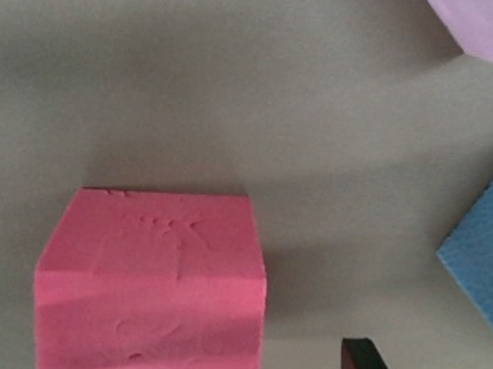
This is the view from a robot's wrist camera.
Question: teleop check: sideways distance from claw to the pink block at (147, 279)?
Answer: 0.5 centimeters left.

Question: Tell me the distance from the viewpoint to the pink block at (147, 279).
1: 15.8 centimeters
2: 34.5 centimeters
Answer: 1

